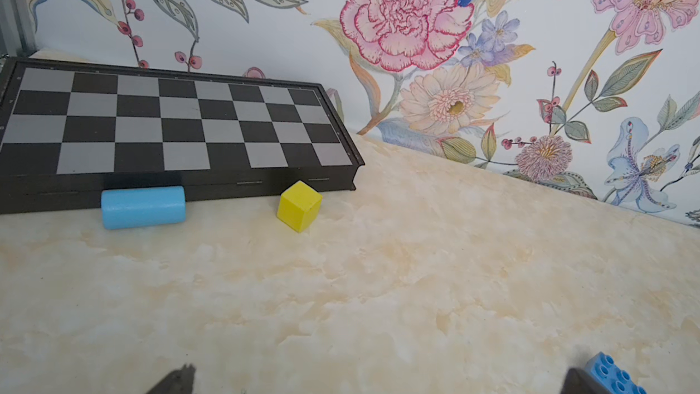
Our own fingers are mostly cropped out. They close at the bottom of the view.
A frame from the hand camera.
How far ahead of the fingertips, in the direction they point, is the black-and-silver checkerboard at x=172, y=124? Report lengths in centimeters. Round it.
Approximately 28 centimeters.
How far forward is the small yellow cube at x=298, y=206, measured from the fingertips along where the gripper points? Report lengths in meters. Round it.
Approximately 0.24 meters.
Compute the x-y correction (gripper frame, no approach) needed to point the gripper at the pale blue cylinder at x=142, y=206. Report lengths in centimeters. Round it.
19 centimeters left / 6 centimeters down.
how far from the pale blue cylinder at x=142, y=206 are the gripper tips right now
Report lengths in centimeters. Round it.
Approximately 28 centimeters.
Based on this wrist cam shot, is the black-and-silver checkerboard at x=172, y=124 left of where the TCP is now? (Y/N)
Y.
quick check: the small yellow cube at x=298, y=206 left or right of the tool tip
Left.
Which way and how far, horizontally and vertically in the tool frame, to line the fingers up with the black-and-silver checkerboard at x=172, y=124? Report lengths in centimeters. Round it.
20 centimeters left / 3 centimeters down.
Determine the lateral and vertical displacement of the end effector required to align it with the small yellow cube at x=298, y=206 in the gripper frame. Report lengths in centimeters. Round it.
7 centimeters left / 9 centimeters down.
